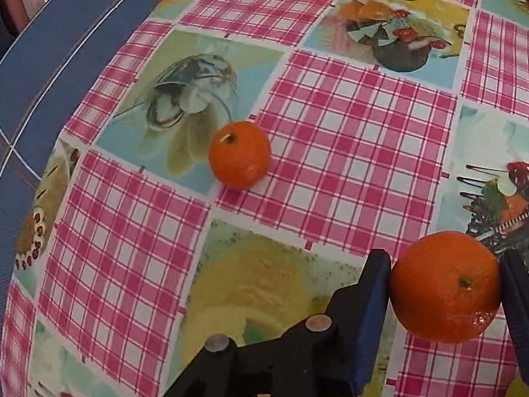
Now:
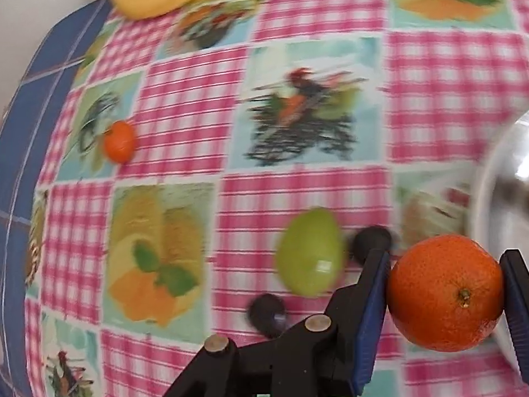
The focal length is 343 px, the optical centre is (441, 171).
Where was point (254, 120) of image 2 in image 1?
[467, 212]
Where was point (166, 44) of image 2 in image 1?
[321, 30]
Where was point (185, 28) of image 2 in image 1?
[352, 20]
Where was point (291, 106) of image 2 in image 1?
[512, 209]
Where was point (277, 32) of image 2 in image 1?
[491, 97]
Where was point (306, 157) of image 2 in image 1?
hidden
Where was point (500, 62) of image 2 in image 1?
out of view
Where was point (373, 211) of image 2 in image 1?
out of view
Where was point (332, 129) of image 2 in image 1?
out of view
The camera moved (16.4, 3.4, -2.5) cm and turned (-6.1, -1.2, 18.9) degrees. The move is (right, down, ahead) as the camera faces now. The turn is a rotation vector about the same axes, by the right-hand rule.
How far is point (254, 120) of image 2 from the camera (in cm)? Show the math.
Same point in image 1: (467, 212)
Lens distortion: too large to triangulate
Depth ~ 23.0 cm
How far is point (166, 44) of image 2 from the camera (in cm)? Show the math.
Same point in image 1: (321, 30)
Lens distortion: too large to triangulate
Depth ~ 25.2 cm
